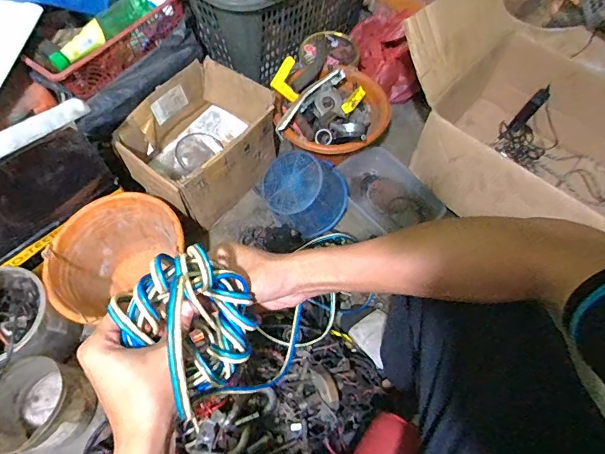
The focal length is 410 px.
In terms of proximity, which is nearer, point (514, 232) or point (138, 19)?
point (514, 232)

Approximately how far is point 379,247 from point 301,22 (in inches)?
31.34

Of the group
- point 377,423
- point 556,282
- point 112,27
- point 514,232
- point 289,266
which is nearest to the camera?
point 556,282

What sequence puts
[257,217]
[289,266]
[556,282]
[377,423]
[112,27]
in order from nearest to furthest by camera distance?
1. [556,282]
2. [289,266]
3. [377,423]
4. [112,27]
5. [257,217]

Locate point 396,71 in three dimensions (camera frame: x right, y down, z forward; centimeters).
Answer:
(24.1, -40.0, 105.2)

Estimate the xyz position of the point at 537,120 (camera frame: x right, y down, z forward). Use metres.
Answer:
(0.582, -0.263, 1.016)

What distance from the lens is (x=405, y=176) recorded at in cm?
98.0

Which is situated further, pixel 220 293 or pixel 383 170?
pixel 383 170

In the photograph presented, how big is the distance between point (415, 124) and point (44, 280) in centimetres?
93.0

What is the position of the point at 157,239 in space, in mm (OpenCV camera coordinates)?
(-322, 29, 909)

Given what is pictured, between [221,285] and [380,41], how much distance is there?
37.12 inches

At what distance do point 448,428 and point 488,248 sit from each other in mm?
187

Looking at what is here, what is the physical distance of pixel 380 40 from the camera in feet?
3.572

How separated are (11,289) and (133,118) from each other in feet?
1.297

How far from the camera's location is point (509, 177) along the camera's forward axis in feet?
2.567

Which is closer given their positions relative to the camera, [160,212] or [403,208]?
[160,212]

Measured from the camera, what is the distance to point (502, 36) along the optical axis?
980 millimetres

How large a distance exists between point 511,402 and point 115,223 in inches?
30.48

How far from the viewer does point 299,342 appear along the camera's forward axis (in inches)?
29.27

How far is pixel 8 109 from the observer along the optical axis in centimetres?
75.9

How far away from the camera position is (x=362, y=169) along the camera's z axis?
40.07 inches

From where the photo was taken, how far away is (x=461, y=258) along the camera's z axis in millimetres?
359

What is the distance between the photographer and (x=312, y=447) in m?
0.680
